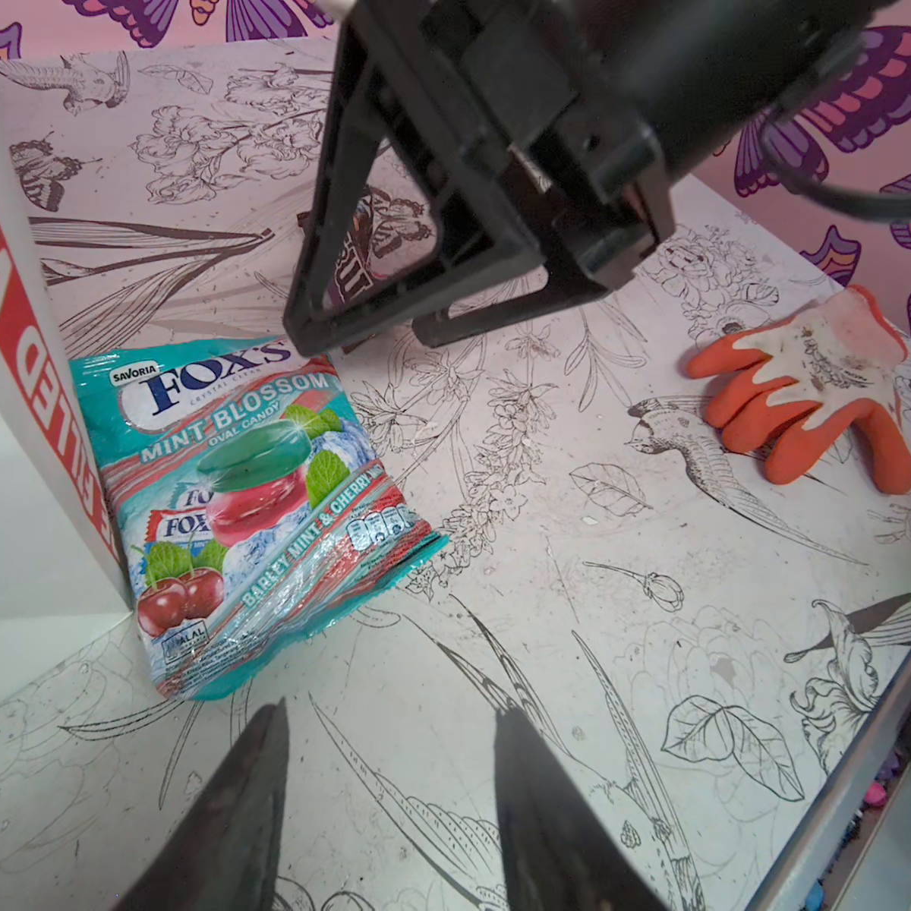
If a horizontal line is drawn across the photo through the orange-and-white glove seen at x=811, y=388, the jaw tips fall below it.
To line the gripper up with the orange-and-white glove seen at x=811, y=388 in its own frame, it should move 29 cm right and 4 cm down.
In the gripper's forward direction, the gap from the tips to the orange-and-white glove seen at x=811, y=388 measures 27 cm.
